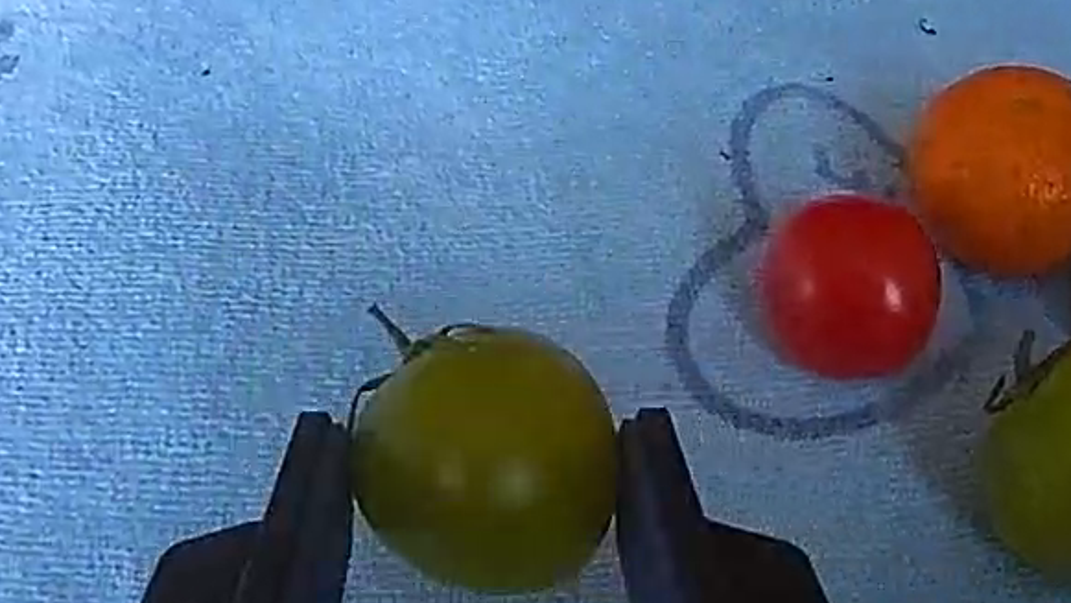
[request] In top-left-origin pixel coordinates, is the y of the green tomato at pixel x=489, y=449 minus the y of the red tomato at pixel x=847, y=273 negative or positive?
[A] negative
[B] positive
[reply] B
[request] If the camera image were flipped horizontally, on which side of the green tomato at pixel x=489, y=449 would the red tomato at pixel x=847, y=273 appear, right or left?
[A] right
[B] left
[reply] B
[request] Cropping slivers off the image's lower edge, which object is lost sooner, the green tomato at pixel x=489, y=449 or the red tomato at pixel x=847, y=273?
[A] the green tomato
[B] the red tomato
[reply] A
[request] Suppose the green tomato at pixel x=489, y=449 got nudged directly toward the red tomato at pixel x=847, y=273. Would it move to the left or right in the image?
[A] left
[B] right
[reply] B
